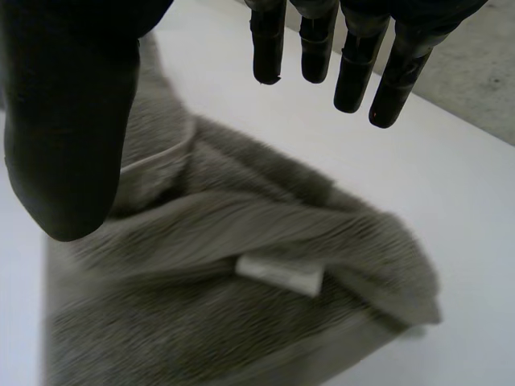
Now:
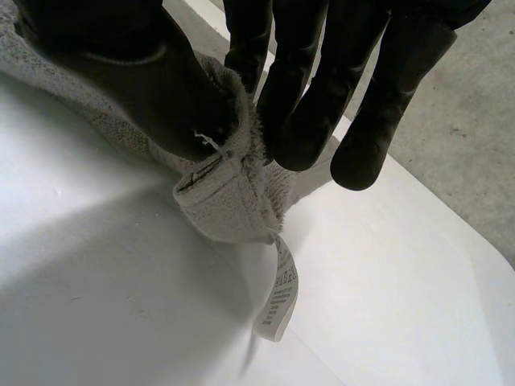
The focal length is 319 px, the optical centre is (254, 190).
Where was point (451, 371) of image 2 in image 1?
out of view
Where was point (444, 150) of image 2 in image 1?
out of view
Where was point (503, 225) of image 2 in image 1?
out of view
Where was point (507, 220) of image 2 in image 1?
out of view
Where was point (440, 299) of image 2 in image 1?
out of view
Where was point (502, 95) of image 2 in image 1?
out of view
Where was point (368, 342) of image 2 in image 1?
out of view
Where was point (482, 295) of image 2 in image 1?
out of view
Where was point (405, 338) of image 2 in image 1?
out of view
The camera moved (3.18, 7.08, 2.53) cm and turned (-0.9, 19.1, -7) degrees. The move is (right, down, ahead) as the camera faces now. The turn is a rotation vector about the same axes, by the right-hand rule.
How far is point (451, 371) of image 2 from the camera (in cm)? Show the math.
Same point in image 1: out of view, so can't triangulate
Depth ≈ 21.7 cm
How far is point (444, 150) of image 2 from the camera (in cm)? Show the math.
Same point in image 1: out of view, so can't triangulate
Depth ≈ 58.5 cm
